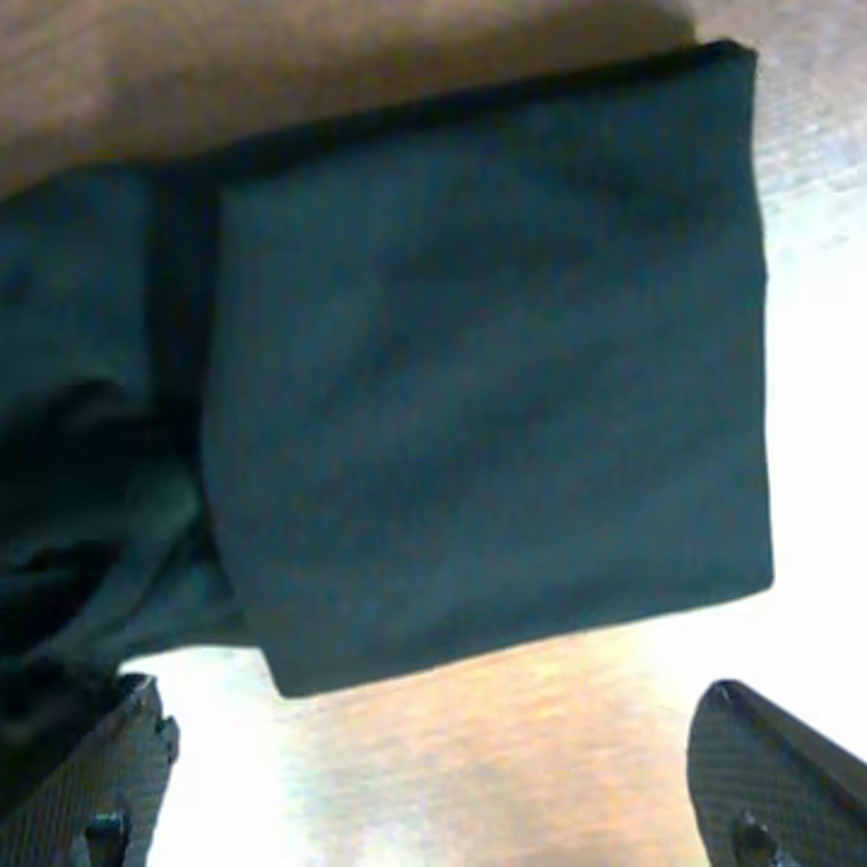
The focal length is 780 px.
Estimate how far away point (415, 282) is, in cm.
20.6
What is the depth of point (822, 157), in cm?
21.3
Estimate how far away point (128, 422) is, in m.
0.242
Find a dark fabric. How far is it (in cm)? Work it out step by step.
Position in the image: (302, 396)
Opposite edges: (188, 163), (300, 693)
Span in pixels = √((300 - 188)² + (693 - 163)²) = 542 px
Actual span ≈ 16.1 cm
Distance from the camera = focal length × actual span / span in pixels = 780 × 16.1 / 542 = 23.2 cm
